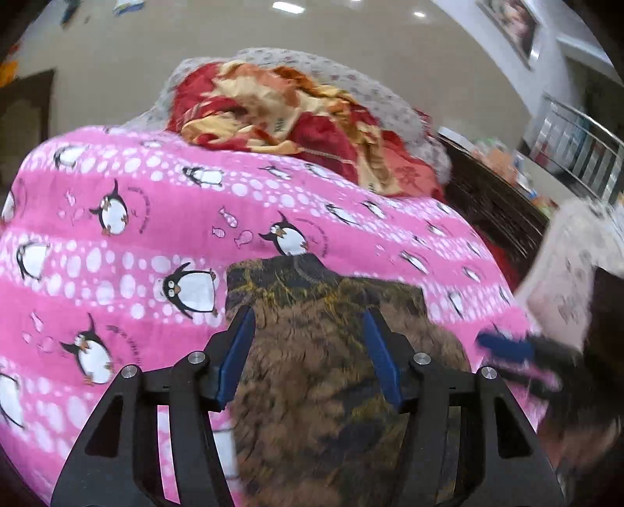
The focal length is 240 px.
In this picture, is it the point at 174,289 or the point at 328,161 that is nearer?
the point at 174,289

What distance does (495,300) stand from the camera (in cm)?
37.2

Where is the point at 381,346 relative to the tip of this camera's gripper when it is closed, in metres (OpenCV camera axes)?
(0.029, 0.002, -0.042)

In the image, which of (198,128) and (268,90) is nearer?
(198,128)

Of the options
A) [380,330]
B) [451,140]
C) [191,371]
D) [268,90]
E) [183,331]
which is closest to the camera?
[191,371]

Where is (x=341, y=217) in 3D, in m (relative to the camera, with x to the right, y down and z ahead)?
(0.044, -0.050, 0.321)

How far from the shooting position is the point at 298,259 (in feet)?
0.772

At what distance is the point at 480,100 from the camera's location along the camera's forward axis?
1095 millimetres

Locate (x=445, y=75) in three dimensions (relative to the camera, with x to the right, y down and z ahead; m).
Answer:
(0.818, -1.067, 0.952)

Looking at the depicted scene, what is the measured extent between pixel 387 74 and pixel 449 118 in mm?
575

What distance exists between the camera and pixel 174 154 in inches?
9.70

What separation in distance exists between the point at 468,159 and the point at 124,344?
1.540 metres

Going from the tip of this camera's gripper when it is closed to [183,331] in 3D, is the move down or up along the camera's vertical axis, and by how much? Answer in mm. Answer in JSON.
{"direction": "down", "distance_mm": 29}

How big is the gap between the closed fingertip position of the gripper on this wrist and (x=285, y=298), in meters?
0.071

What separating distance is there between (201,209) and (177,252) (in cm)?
4.8

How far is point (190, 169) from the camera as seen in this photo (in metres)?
0.243

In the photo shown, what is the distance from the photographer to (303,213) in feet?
0.928

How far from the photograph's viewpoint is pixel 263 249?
0.786 ft

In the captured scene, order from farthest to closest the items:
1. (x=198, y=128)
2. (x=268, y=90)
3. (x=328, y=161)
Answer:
(x=328, y=161)
(x=268, y=90)
(x=198, y=128)

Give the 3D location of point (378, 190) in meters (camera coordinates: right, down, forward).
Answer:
(0.233, -0.215, 0.759)

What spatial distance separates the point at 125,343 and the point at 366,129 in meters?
0.860

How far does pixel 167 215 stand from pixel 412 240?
37.1 cm

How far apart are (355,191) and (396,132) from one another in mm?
657

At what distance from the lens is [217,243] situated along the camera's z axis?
8.66 inches

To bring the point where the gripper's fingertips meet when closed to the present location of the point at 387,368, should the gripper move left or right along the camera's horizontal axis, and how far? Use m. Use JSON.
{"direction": "right", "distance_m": 0.030}

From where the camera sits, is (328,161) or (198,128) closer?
(198,128)

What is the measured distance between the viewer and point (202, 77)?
488 millimetres
